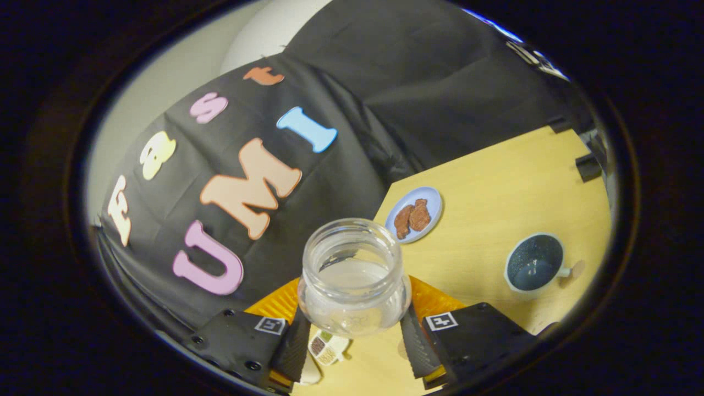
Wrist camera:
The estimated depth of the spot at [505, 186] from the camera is 0.324 meters.
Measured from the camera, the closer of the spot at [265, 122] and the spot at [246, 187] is the spot at [246, 187].
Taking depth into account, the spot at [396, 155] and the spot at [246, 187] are 0.783 meters apart.
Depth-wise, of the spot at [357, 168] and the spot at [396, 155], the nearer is the spot at [357, 168].
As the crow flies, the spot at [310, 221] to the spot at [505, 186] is 0.666 meters.
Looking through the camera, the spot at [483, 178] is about 0.401 meters away.
